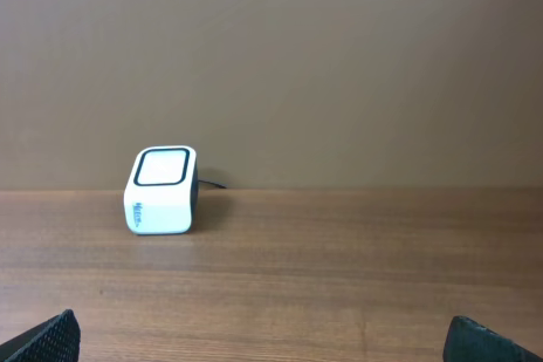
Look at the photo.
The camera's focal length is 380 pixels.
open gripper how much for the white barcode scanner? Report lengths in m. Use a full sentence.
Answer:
Side to side, the width of the white barcode scanner is about 0.096 m.
